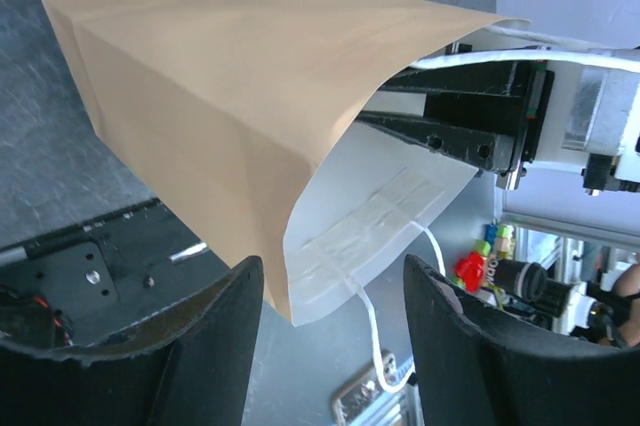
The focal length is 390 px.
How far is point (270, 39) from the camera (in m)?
0.199
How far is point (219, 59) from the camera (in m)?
0.195
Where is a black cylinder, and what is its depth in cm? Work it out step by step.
Location: (520, 277)
Endpoints: (508, 292), (522, 262)
Apparent size = √((522 - 508)² + (292 - 262)²) = 33 px
True size ≈ 7.5 cm
Depth = focal length · true size / apparent size = 390 · 7.5 / 33 = 88.6 cm
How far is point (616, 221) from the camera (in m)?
0.767
